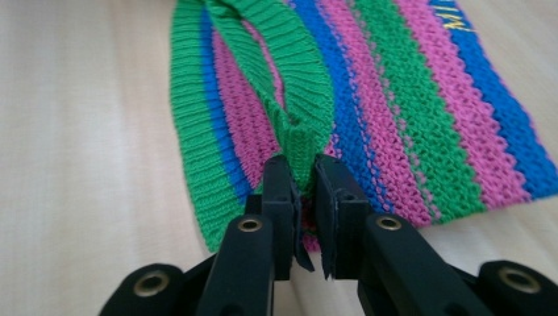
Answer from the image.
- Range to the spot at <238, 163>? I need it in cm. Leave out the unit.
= 10.6
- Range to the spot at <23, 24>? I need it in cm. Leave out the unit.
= 15.8
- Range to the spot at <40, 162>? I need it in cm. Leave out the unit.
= 12.3
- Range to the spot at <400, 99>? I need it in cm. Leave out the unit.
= 11.2
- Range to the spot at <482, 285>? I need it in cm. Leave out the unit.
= 5.5
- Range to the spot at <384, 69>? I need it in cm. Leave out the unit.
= 12.2
